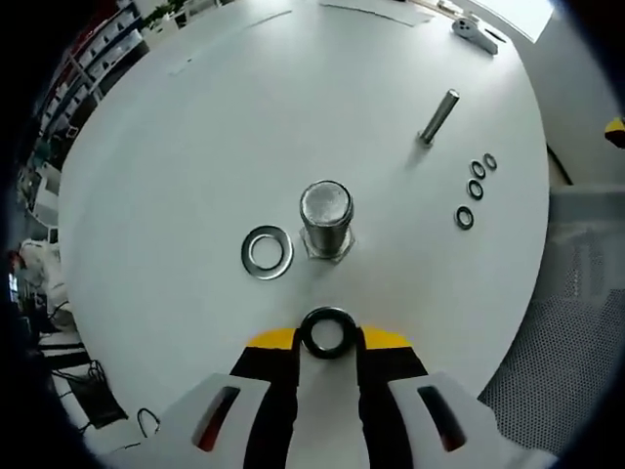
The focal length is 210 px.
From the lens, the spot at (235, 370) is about 2.4 inches away.
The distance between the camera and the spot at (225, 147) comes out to 6.0 inches.
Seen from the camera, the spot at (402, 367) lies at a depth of 2.6 inches.
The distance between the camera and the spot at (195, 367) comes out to 4.6 inches.
